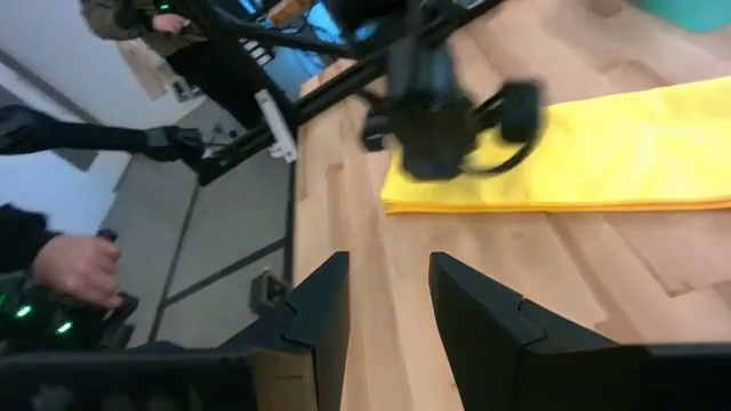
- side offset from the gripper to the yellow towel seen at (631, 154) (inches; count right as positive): 9.7
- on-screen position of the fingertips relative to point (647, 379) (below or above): above
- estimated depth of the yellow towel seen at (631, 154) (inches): 13.9
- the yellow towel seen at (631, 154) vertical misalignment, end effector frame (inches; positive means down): 1.0
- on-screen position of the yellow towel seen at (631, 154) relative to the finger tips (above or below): above
